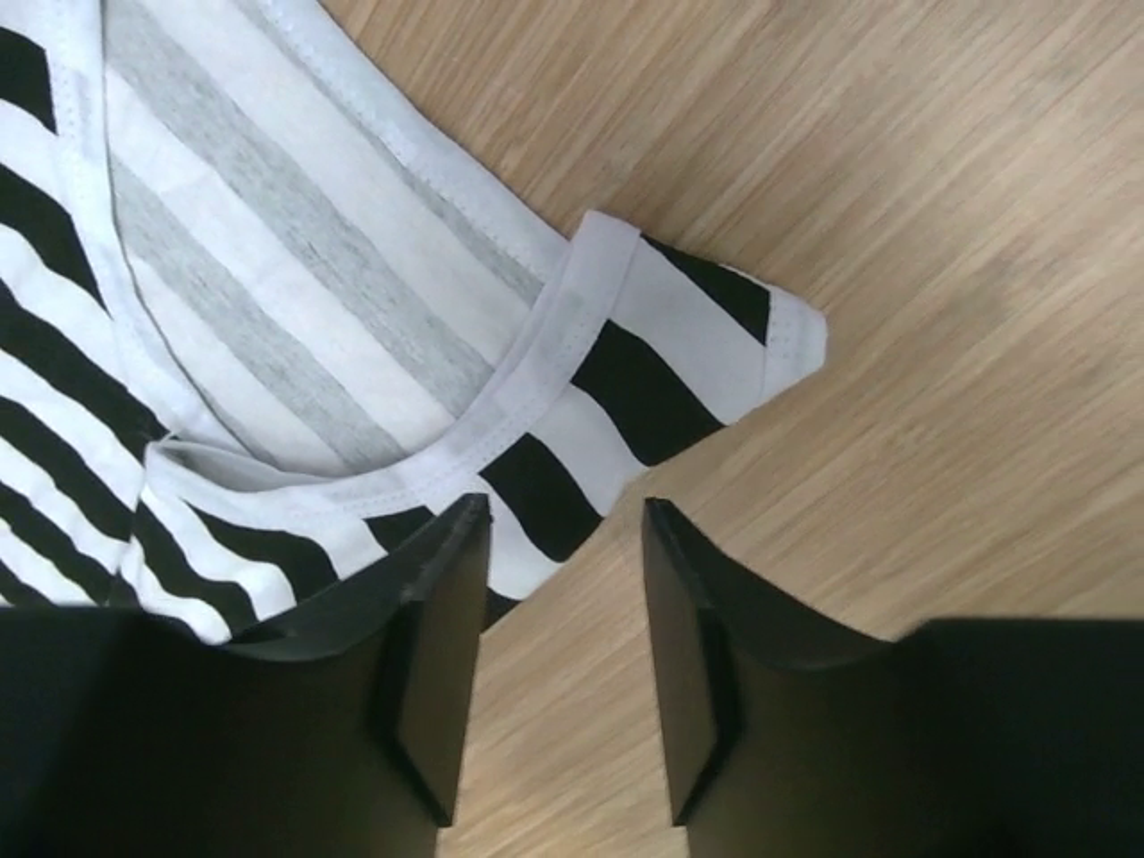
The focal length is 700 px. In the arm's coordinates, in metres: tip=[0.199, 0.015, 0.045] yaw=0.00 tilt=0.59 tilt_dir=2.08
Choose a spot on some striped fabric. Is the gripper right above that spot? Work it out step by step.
Striped fabric: pixel (292, 329)
Where the gripper would land: (608, 448)
Offset right in the image: about -0.092 m
Offset up in the image: about 0.026 m
Image right, in the arm's axes = (cos(yaw), sin(yaw)) = (cos(0.00), sin(0.00)) = (1.000, 0.000)
Image up, in the arm's axes = (-sin(yaw), cos(yaw)) = (0.000, 1.000)
Move = offset right * image right + offset up * image up = -0.092 * (1.000, 0.000) + 0.026 * (0.000, 1.000) = (-0.092, 0.026) m
New position = tip + move = (0.199, 0.015) + (-0.092, 0.026) = (0.107, 0.041) m
Length of the move = sqrt((-0.092)^2 + 0.026^2) = 0.096 m
Lined up (within 0.02 m)? 0.096 >= 0.02, so no
